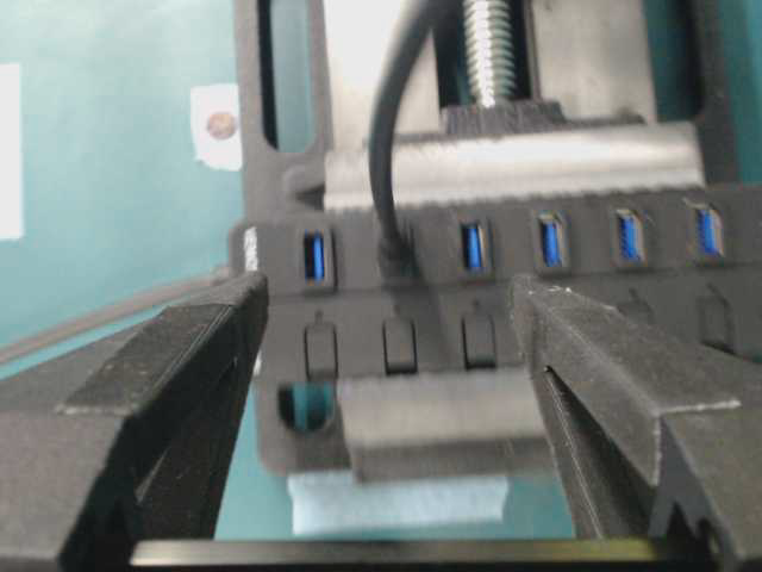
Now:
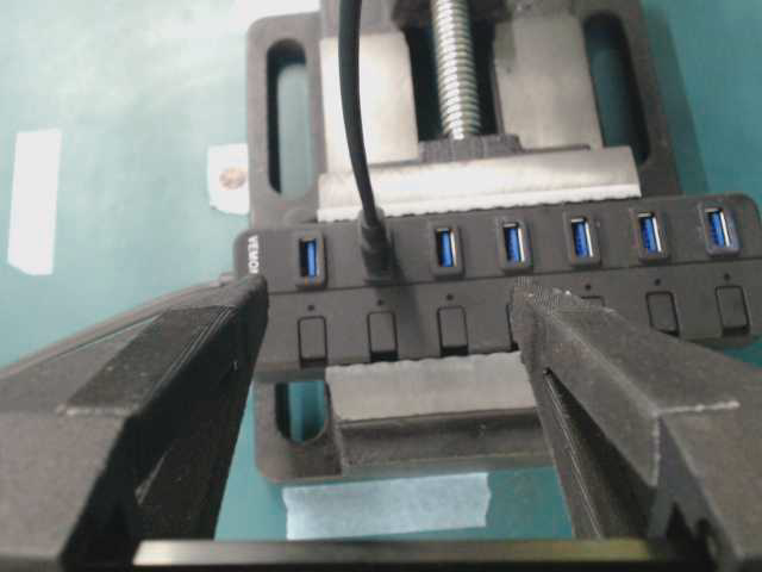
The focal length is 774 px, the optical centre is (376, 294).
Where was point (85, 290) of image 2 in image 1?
[60, 257]
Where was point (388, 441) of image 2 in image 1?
[406, 462]
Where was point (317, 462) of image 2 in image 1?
[324, 453]
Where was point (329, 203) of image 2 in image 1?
[337, 187]
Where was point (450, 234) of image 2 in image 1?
[478, 229]
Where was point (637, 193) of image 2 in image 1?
[698, 182]
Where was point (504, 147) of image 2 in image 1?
[542, 117]
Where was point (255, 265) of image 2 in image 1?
[254, 262]
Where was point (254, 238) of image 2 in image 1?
[251, 231]
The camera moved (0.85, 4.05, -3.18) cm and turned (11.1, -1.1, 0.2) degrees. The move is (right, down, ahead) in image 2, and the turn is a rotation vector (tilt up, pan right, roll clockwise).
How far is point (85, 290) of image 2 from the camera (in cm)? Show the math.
In image 1: (60, 257)
Lens distortion: small
Corrected for the turn = (60, 257) rotated by (-11.1, 1.1, -0.2) degrees = (74, 409)
Parallax in y = 409 - 290 = 119 px
Pixels from centre = 409 - 294 = 115 px
Depth = (focal length * move down - pixels from centre * move ahead) / parallax = (774 * 4.05 - 115 * (-3.18)) / 119 = (3134.7 - (-365.7)) / 119 = 3500.4 / 119 = 29.4 cm
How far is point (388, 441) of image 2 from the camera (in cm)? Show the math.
In image 1: (406, 462)
Lens distortion: small
Corrected for the turn = (406, 462) rotated by (-11.1, 1.1, -0.2) degrees = (424, 628)
Parallax in y = 628 - 441 = 187 px
Pixels from centre = 628 - 294 = 334 px
Depth = (focal length * move down - pixels from centre * move ahead) / parallax = (774 * 4.05 - 334 * (-3.18)) / 187 = (3134.7 - (-1062.12)) / 187 = 4196.82 / 187 = 22.4 cm
